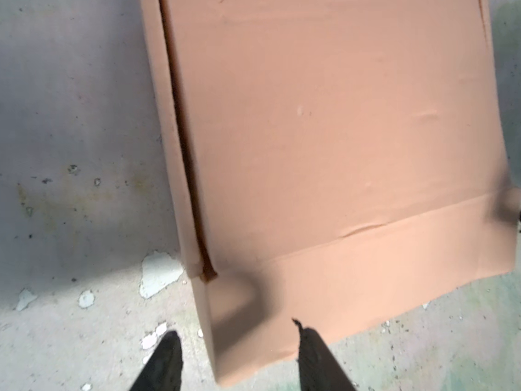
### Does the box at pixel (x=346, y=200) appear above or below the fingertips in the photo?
above

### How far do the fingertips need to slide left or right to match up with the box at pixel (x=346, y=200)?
right by 4.0 cm

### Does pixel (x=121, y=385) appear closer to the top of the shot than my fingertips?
no

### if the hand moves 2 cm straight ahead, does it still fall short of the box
yes

